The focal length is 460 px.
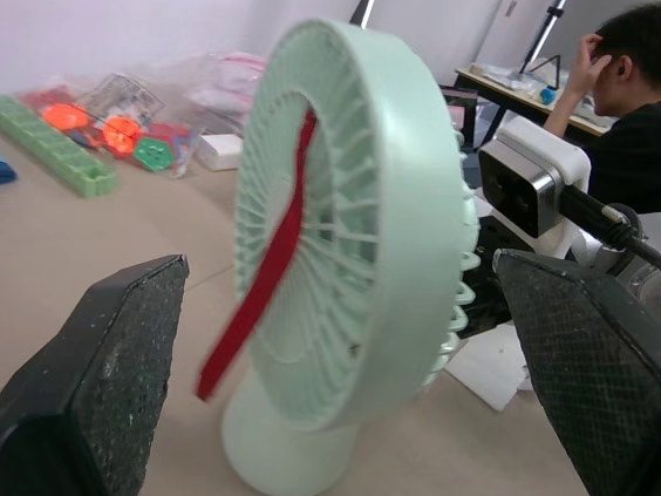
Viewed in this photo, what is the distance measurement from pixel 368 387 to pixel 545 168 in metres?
0.135

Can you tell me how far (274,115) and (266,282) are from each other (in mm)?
65

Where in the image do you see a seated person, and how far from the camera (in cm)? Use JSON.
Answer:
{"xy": [642, 88], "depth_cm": 95.7}

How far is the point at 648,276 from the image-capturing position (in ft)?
0.855

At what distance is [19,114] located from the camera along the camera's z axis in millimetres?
458

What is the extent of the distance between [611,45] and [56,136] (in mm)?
1065

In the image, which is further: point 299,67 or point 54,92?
point 54,92

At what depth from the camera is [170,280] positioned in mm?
90

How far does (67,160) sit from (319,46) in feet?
1.245

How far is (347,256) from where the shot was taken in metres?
0.126

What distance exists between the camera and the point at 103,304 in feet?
0.224

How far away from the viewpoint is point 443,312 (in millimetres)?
118

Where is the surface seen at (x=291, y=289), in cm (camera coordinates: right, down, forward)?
(-1.4, 1.5, 16.4)

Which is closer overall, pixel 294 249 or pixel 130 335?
pixel 130 335

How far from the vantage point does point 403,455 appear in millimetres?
295

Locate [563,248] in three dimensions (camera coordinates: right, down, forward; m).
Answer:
(0.115, 0.000, 0.229)

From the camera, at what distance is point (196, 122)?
0.555 m
